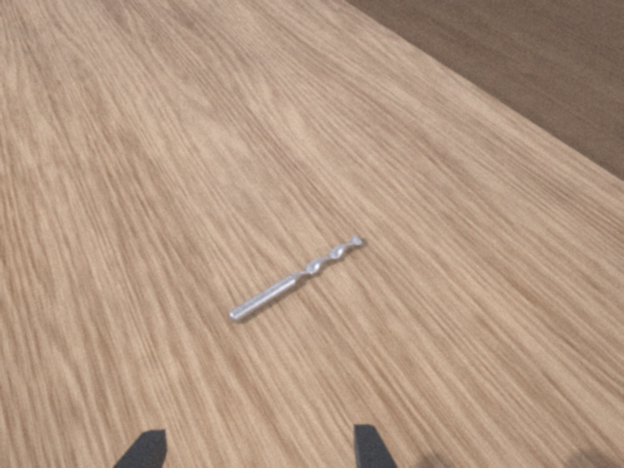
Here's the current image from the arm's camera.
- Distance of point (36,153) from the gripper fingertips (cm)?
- Close to 20.6 centimeters.
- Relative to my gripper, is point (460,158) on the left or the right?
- Going by the photo, right.
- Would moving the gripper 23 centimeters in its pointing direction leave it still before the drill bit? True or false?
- false
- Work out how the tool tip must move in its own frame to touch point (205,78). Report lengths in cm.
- It's 4.8 centimeters left, 7.4 centimeters up and 22.8 centimeters forward.
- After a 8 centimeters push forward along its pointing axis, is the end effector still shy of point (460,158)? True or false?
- true
